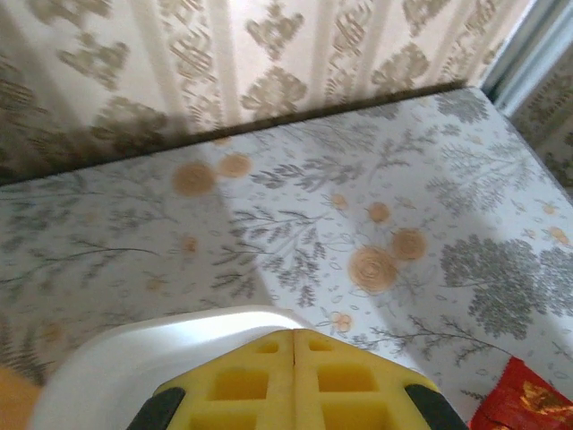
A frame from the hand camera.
1. From the camera, how far is point (38,81), in m? Round it. Answer in a sentence.
It's roughly 0.26 m from the lens.
2. how far away is point (173,139) from the camera in this shot
Give it in m. Round it. Answer in a sentence.
Point (173,139) sits about 0.36 m away.
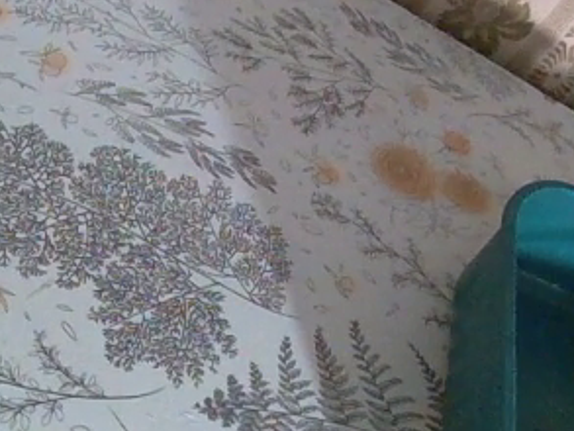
3. From the camera, how far is point (161,132), in m? Round it. Answer in a sentence.
It's roughly 0.37 m from the lens.
4. how far away is point (541,388) from the camera in this shot
Give it in m. Round it. Answer in a sentence.
Point (541,388) sits about 0.37 m away.
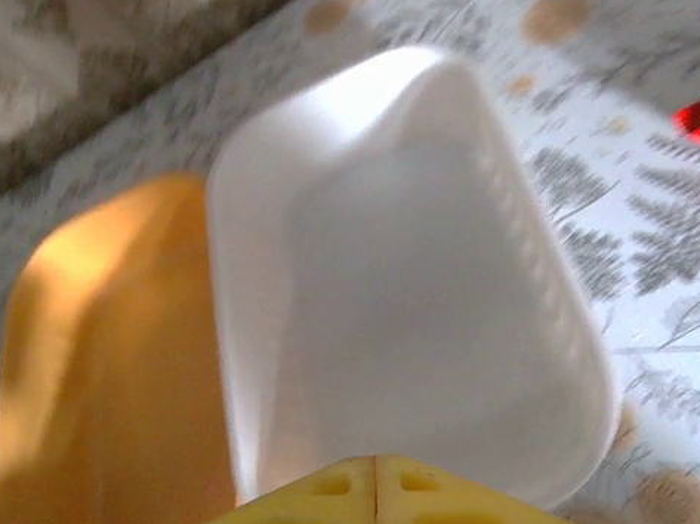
5. From the camera, how far is point (191,246), in m? Round it. Answer in a sentence.
It's roughly 0.40 m from the lens.
6. how far away is point (379,472) from the camera in this shot
Give it in m. Round it. Answer in a sentence.
Point (379,472) sits about 0.08 m away.
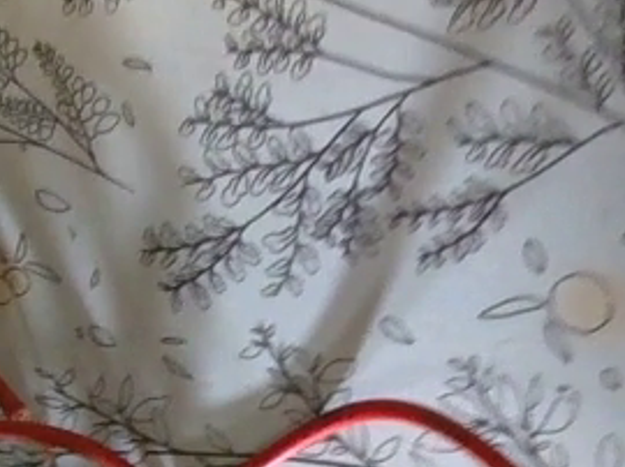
7. From the camera, how far is point (72,72), in m? Round it. Answer in a sentence.
It's roughly 0.15 m from the lens.
8. how far away is point (565,382) from the camera in this shot
Give it in m. Round it. Answer in a sentence.
Point (565,382) sits about 0.13 m away.
